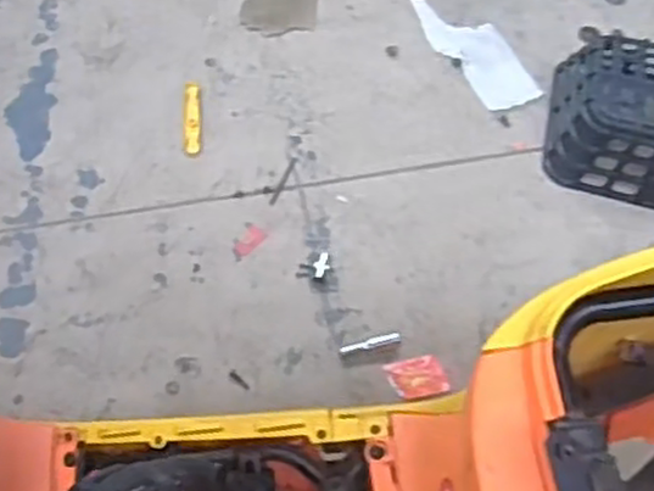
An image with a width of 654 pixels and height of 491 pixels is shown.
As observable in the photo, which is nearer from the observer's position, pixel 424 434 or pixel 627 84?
pixel 424 434

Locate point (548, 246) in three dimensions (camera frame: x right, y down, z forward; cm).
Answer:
(29.5, -0.5, 120.3)

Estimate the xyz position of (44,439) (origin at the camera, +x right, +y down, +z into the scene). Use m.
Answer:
(-0.277, 0.188, 0.809)

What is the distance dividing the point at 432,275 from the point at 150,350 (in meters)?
0.386

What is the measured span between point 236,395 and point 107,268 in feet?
0.805

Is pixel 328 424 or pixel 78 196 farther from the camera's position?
pixel 78 196

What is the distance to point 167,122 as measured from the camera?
126.0cm

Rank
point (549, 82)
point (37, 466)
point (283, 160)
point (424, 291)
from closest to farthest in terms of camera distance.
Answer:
point (37, 466) → point (424, 291) → point (283, 160) → point (549, 82)

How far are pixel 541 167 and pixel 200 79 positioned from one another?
543 millimetres

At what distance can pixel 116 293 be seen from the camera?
109.2 centimetres

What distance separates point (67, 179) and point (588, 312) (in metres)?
0.855

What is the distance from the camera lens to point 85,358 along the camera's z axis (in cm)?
103.5

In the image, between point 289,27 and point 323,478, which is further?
point 289,27

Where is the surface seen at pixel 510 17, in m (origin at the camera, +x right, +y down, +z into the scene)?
(0.320, -0.405, 1.483)

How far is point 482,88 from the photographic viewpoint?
1366 mm

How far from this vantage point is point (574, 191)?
127.5 centimetres

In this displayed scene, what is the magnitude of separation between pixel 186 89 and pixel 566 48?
652mm

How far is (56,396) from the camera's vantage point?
1005 millimetres

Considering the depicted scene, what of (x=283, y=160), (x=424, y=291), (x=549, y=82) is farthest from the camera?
(x=549, y=82)

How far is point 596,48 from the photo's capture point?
1.288 meters

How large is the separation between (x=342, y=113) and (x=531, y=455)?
34.00 inches

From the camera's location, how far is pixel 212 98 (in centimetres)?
130.8

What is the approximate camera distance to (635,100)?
1.233m
